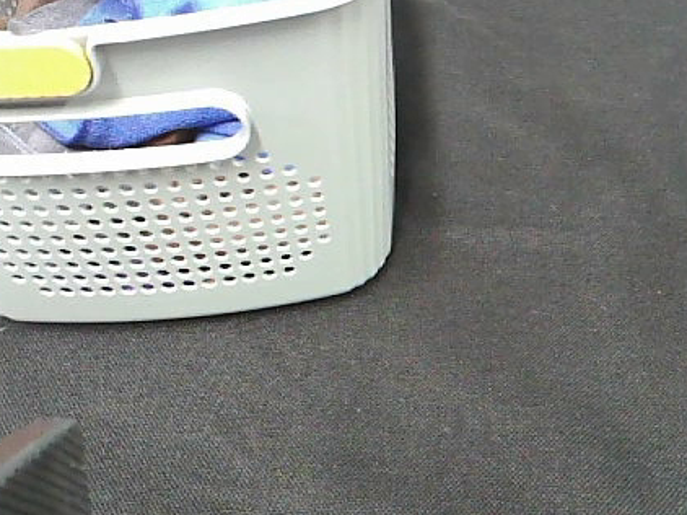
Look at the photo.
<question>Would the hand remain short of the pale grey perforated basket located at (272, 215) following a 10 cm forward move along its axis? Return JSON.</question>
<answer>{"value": true}</answer>
